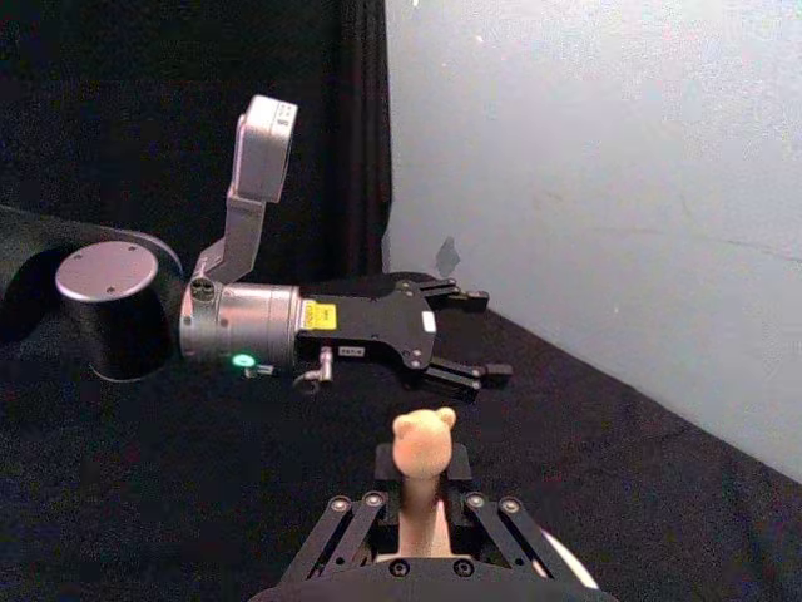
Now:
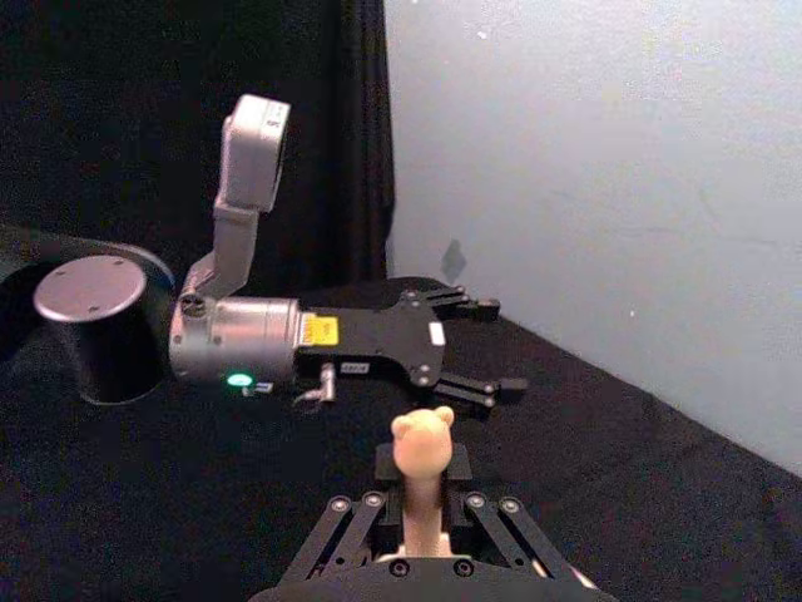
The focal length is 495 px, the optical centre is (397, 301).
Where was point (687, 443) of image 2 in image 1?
[664, 432]
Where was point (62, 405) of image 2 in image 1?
[67, 387]
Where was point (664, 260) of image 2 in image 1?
[648, 259]
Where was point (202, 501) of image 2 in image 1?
[204, 477]
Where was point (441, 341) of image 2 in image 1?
[433, 329]
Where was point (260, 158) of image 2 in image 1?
[270, 154]
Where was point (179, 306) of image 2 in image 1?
[189, 290]
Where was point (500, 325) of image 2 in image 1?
[489, 316]
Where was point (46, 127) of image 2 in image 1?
[53, 118]
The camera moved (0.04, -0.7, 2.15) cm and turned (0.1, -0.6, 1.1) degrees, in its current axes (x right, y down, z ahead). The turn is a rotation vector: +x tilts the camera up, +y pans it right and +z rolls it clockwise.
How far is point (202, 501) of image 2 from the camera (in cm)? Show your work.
Same point in image 1: (204, 477)
Lens distortion: small
With the camera's turn undone = (204, 477) rotated by (-0.1, 0.6, -1.1) degrees = (213, 481)
Disparity in y = 481 - 501 = -20 px
Pixels from centre = 481 - 301 = 180 px
Depth = (focal length * move down - pixels from centre * move ahead) / disparity = (495 * (-0.7) - 180 * 2.15) / (-20) = (-346.5 - 387) / (-20) = -733.5 / (-20) = 36.7 cm
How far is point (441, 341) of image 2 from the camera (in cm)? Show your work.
Same point in image 1: (433, 329)
Lens distortion: small
With the camera's turn undone = (433, 329) rotated by (-0.1, 0.6, -1.1) degrees = (439, 329)
Disparity in y = 329 - 341 = -12 px
Pixels from centre = 329 - 301 = 28 px
Depth = (focal length * move down - pixels from centre * move ahead) / disparity = (495 * (-0.7) - 28 * 2.15) / (-12) = (-346.5 - 60.2) / (-12) = -406.7 / (-12) = 33.9 cm
